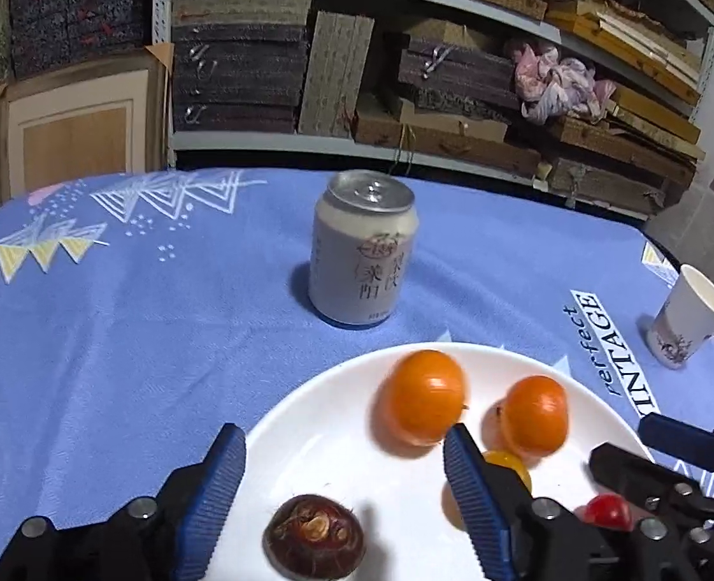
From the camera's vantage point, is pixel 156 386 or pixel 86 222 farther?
pixel 86 222

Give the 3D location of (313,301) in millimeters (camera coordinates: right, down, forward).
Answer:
(-30, 7, 273)

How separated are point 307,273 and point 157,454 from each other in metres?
0.175

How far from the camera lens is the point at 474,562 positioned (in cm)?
15.1

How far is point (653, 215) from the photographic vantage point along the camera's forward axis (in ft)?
4.082

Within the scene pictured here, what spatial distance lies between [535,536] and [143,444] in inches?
7.62

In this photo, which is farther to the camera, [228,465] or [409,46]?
[409,46]

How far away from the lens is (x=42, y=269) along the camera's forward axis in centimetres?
26.0

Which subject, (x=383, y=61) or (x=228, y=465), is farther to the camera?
(x=383, y=61)

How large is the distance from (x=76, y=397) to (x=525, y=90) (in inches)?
49.92

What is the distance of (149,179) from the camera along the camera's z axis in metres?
0.379

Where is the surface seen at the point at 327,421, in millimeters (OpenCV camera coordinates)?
(-15, 64, 186)

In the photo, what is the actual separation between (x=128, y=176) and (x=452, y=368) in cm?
40.5

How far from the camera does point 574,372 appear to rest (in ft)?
0.881

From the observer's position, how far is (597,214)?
124.7 cm

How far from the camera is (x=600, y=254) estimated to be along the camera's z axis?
0.426 metres

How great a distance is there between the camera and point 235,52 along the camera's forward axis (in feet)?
3.114

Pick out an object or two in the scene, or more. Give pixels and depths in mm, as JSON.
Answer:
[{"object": "blue patterned tablecloth", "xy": [93, 329], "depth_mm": 227}, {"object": "pale drink can", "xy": [362, 249], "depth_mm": 229}, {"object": "white plate", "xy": [323, 417], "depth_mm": 184}]
